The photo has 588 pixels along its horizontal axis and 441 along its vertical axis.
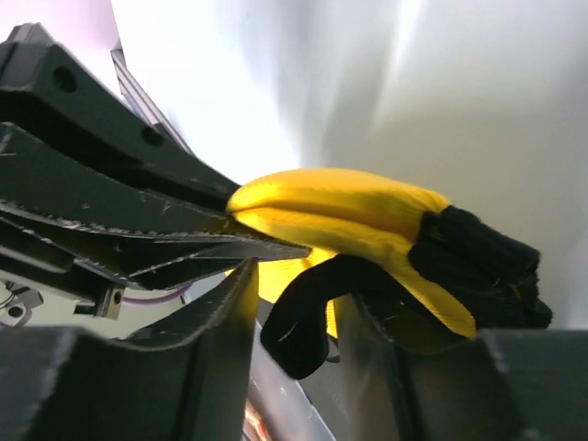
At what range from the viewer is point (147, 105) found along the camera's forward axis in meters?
0.494

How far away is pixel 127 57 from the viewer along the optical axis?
499mm

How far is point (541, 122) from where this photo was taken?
0.336 feet

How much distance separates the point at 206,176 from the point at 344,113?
7.2cm

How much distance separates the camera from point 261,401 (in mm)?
551

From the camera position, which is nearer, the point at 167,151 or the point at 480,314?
the point at 480,314

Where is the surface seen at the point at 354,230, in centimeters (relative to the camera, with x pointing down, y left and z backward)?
(0.2, -1.7, -10.9)

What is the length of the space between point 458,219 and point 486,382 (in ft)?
0.222

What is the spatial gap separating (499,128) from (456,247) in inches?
1.76

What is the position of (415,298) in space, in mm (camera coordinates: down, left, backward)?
(23, -37, -112)

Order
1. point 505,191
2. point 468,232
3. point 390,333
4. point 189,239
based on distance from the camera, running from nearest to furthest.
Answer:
point 390,333, point 468,232, point 505,191, point 189,239

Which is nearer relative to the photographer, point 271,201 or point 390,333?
point 390,333

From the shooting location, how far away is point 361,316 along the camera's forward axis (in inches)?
3.43

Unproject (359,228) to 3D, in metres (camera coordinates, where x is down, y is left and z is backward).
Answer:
(0.002, -0.019, -0.109)

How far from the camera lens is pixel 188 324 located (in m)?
0.080

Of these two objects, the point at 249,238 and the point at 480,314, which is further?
the point at 249,238

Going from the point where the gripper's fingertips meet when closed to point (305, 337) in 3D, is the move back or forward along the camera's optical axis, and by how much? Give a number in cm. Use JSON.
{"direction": "back", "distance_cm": 2.9}

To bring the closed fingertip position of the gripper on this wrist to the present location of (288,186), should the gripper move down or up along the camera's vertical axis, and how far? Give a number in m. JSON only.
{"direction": "up", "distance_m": 0.029}

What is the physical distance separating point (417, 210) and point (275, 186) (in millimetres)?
47

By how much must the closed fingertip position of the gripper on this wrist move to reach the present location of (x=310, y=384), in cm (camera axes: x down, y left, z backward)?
(13.5, -1.3, -18.6)

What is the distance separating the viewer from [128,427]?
4.4 centimetres

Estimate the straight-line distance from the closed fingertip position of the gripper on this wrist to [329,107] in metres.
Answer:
0.082

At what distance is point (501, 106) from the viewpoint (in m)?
0.110

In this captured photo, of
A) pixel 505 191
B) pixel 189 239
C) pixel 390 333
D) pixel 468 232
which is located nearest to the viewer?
pixel 390 333

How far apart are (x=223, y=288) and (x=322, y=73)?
119mm

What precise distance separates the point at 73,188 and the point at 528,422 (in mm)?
121

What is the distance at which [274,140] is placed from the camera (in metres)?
0.238
